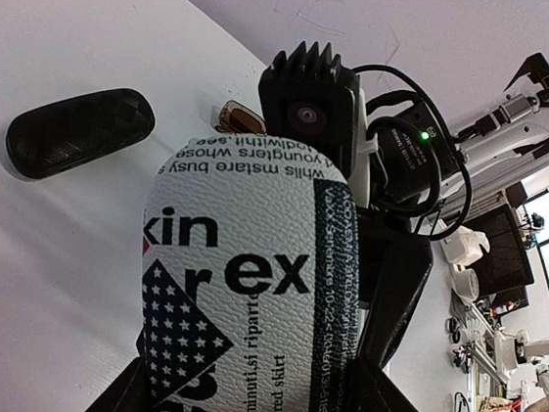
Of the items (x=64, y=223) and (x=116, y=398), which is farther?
(x=64, y=223)

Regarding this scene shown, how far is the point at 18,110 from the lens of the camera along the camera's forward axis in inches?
9.83

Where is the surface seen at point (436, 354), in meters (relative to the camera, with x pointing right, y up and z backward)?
(0.350, -0.314, -0.608)

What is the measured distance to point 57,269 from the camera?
23.1cm

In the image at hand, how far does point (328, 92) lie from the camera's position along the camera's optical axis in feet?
0.362

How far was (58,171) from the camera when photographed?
253 millimetres

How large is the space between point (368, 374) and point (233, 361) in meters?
0.036

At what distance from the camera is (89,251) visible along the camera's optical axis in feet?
0.845

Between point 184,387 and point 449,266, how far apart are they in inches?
36.94

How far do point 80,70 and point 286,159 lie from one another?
35.4 centimetres

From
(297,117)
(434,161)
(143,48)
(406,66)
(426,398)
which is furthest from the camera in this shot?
(406,66)

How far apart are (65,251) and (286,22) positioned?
551 millimetres

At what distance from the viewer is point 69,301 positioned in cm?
22.8

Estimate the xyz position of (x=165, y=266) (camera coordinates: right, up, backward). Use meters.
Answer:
(-0.025, -0.014, -0.075)

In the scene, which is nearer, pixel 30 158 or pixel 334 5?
pixel 30 158

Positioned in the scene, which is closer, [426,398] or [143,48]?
[143,48]

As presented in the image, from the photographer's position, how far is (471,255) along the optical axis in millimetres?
815

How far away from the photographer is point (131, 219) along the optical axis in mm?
300

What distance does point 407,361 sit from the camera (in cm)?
51.7

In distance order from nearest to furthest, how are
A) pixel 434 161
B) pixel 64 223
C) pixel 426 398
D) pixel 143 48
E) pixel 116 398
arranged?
1. pixel 116 398
2. pixel 434 161
3. pixel 64 223
4. pixel 143 48
5. pixel 426 398

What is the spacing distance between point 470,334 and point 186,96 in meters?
0.878

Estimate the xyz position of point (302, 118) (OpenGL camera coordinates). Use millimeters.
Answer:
(11, 32, -122)

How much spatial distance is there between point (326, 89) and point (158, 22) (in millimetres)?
463
